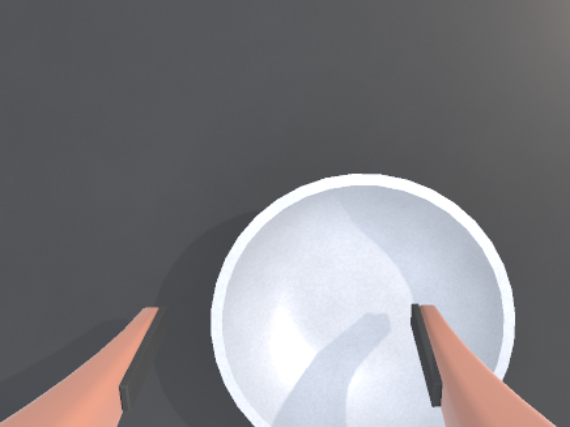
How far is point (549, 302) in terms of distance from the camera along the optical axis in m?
0.18

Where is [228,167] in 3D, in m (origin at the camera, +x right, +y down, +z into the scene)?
(-0.017, -0.014, 0.184)

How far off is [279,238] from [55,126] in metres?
0.08

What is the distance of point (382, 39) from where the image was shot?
0.575 ft

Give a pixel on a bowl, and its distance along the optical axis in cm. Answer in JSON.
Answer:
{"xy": [349, 316], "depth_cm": 18.2}

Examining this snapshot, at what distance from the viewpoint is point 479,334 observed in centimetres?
16.6

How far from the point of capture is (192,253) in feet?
0.62

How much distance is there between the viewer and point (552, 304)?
0.18 m

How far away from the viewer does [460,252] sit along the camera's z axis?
0.543ft

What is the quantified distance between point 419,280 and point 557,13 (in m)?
0.09

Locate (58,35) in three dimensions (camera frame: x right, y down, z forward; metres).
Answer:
(-0.068, -0.053, 0.184)

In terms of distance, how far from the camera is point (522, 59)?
172 mm

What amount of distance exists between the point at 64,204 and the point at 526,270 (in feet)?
0.47

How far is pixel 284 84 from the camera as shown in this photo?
17.9 cm
